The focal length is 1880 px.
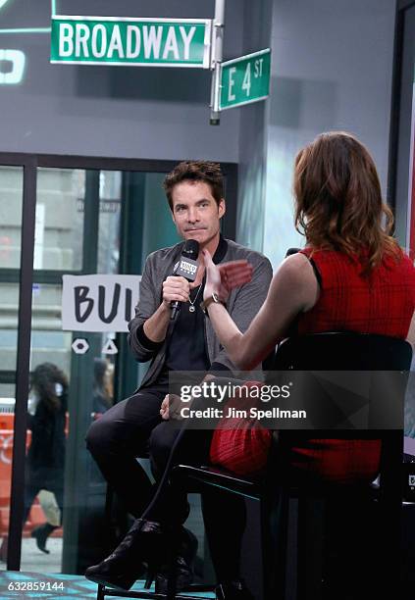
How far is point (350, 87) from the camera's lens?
311 inches

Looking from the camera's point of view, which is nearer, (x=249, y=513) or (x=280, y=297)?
(x=280, y=297)

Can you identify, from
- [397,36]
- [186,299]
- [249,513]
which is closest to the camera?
[186,299]

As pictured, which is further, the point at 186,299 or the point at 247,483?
the point at 186,299

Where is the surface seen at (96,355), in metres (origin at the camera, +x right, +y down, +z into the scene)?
(-0.55, 0.28, 9.36)

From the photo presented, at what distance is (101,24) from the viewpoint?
298 inches

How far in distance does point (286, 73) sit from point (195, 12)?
48.5 inches

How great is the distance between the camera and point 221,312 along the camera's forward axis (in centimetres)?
408

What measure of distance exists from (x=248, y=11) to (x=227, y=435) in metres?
5.12

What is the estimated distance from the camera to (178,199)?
595cm

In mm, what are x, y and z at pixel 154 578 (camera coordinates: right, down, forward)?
(-164, 864, 5821)

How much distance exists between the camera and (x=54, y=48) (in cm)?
766

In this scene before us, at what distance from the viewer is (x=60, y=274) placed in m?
9.33

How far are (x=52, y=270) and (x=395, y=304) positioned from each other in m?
5.67

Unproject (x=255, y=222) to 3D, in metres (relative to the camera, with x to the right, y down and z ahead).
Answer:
(0.22, -0.35, 8.43)

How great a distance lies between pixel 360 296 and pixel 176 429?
176 cm

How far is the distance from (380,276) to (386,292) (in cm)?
4

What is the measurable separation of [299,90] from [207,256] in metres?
3.91

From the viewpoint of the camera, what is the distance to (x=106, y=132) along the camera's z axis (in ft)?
29.9

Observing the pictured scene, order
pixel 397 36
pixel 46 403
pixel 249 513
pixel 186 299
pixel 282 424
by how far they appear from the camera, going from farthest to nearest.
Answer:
pixel 46 403, pixel 397 36, pixel 249 513, pixel 186 299, pixel 282 424

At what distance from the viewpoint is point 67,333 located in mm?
9336

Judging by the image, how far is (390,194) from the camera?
25.3 ft

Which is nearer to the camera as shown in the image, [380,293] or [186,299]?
[380,293]
